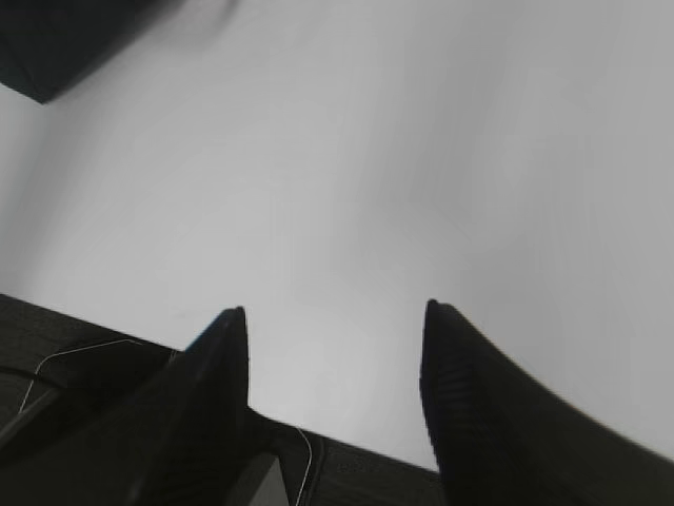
Tell me whether the bag at x=53, y=43 is left or right of the end effector.
Left
wrist camera vertical offset from the gripper axis to the bag at x=53, y=43
4.4 cm up
How far should I advance the hand so its fingertips are level with the bag at x=53, y=43?
28.0 cm
